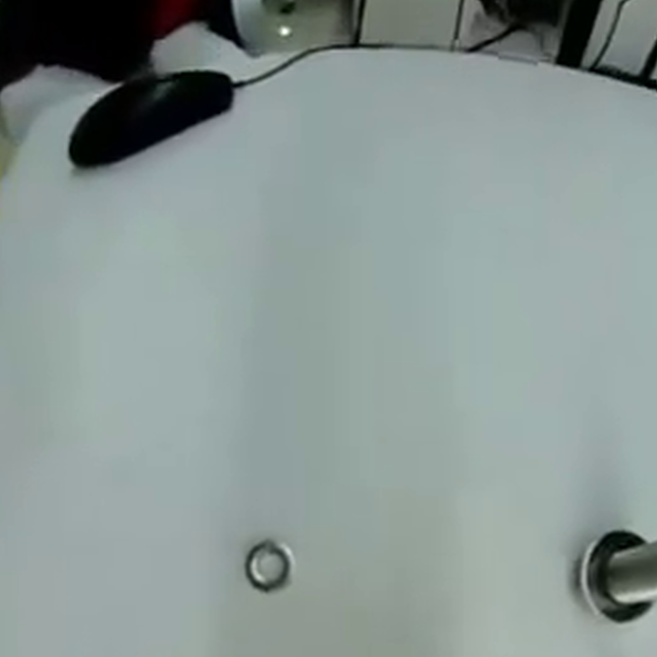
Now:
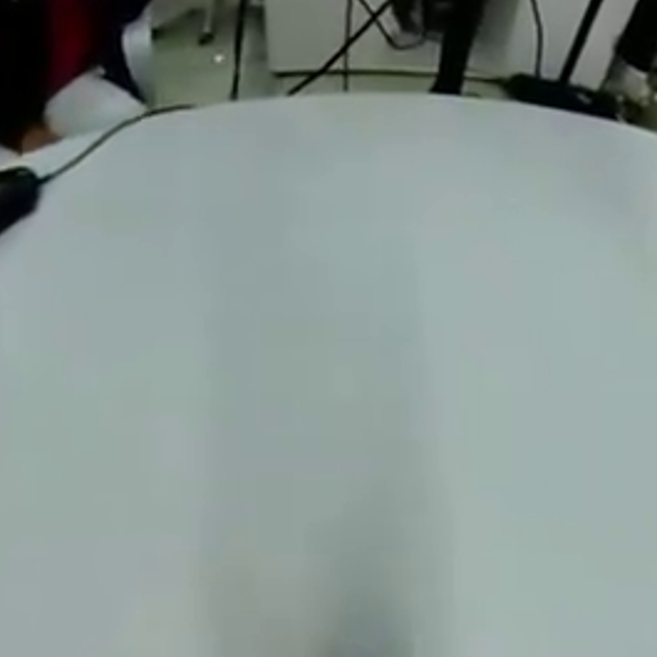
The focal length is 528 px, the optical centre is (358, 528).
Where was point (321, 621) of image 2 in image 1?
[567, 496]
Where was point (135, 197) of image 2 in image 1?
[344, 116]
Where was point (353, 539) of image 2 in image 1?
[590, 429]
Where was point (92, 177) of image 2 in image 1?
[291, 94]
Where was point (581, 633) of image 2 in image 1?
out of view
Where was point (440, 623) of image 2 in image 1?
out of view
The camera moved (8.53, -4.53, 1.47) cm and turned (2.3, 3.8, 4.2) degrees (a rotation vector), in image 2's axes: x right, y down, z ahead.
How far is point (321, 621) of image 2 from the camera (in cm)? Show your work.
Match in image 1: (567, 496)
Lens distortion: too large to triangulate
Depth by eye ≈ 19.6 cm
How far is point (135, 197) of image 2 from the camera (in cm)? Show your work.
Match in image 1: (344, 116)
Lens distortion: too large to triangulate
Depth by eye ≈ 23.8 cm
